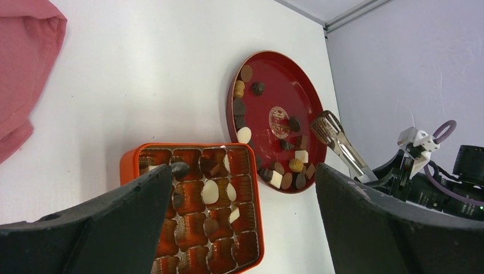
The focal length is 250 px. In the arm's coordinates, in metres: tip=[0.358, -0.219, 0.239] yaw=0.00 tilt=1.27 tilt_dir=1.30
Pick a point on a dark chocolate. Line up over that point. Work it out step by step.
Dark chocolate: pixel (239, 108)
Where the gripper would land: (128, 190)
Gap right in the picture ~ 0.163 m
Gap up in the picture ~ 0.149 m
Picture right, in the arm's axes = (cos(yaw), sin(yaw)) = (cos(0.00), sin(0.00)) = (1.000, 0.000)
Picture up, in the arm's axes = (-sin(yaw), cos(yaw)) = (0.000, 1.000)
Move = gap right * picture right + gap up * picture up = 0.163 * (1.000, 0.000) + 0.149 * (0.000, 1.000) = (0.163, 0.149) m
New position = tip + move = (0.358, -0.219) + (0.163, 0.149) = (0.521, -0.070) m
Distance to move = sqrt(0.163**2 + 0.149**2) = 0.221 m
Already lined up (within 0.02 m)? 0.221 >= 0.02, so no
